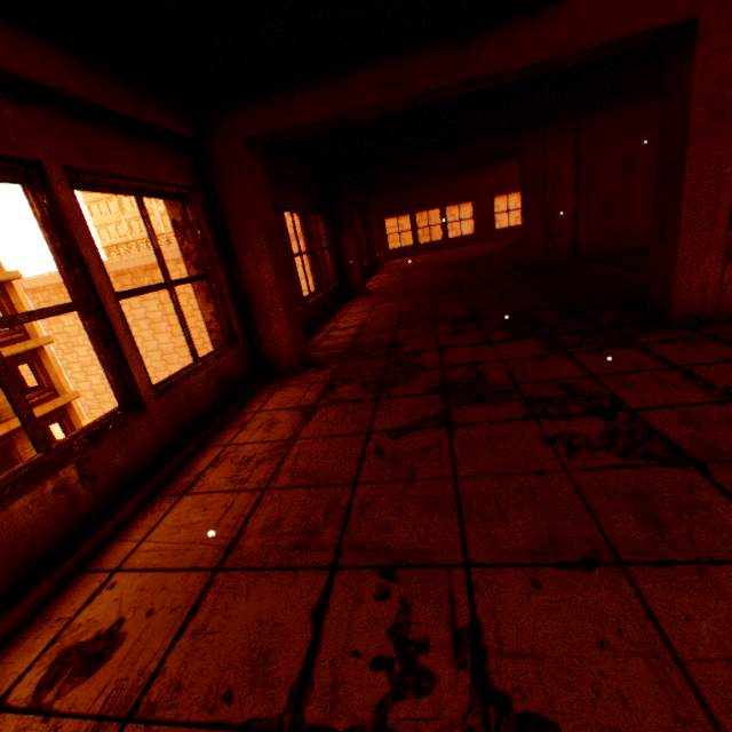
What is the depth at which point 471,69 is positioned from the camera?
2.97 meters

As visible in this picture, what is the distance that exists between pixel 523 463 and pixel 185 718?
174cm

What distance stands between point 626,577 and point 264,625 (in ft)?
4.37

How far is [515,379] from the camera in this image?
9.76ft

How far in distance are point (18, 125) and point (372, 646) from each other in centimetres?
299

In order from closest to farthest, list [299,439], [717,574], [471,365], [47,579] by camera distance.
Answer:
[717,574] < [47,579] < [299,439] < [471,365]

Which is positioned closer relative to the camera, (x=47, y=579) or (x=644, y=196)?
(x=47, y=579)

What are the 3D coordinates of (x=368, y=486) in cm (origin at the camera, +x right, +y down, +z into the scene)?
(2, 67, 204)

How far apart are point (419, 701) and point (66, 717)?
116cm

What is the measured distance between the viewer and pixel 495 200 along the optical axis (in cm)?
3416

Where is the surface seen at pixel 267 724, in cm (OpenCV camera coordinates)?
(-29, 107, 109)

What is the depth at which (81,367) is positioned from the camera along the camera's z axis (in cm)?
4772

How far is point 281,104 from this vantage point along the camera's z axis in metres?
3.25

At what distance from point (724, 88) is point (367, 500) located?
4.01 metres

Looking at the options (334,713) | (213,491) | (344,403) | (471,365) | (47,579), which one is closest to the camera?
(334,713)

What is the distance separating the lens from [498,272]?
8305 millimetres

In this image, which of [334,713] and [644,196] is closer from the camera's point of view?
[334,713]

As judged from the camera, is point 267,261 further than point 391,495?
Yes

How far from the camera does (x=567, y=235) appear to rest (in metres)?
7.71

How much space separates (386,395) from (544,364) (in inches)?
54.7

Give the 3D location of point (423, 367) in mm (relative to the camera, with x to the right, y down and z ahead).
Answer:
(567, 17, 3592)

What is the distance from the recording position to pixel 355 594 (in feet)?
4.71

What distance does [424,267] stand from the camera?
1235 centimetres
